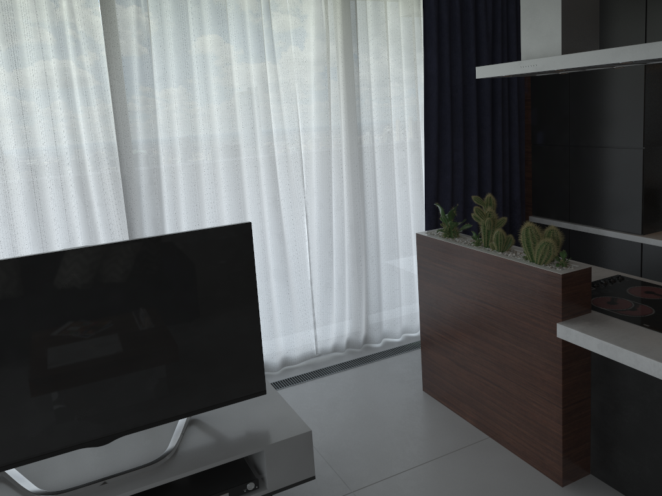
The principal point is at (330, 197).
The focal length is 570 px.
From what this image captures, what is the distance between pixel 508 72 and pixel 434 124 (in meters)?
1.27

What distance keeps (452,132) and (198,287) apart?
102 inches

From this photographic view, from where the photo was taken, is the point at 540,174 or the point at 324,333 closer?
the point at 324,333

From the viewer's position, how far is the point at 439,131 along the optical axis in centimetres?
412

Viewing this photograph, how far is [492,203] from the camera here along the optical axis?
2.86 metres

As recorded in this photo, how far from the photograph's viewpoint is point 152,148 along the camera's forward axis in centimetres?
320

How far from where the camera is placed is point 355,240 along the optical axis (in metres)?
3.92

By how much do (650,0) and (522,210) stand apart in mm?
1748

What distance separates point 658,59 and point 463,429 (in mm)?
1992

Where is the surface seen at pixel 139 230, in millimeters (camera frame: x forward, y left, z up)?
(3295, 1102, -191)

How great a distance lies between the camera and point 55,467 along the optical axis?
79.7 inches

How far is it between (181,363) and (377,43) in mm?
2543

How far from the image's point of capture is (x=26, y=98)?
2.95 metres

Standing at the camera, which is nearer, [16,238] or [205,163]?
[16,238]

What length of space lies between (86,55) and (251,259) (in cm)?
170

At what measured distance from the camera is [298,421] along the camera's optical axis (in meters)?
2.22

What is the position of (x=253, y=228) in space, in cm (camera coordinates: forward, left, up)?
(362, 49, -20)

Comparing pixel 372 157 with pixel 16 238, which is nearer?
pixel 16 238

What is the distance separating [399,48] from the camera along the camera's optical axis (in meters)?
3.90

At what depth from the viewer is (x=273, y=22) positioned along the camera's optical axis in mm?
3517

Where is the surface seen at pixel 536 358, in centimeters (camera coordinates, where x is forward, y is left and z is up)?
(253, -91, -72)

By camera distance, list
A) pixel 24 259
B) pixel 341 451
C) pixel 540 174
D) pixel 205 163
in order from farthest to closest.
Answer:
pixel 540 174, pixel 205 163, pixel 341 451, pixel 24 259

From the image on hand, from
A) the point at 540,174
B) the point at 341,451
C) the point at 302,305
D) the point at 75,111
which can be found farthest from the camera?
the point at 540,174
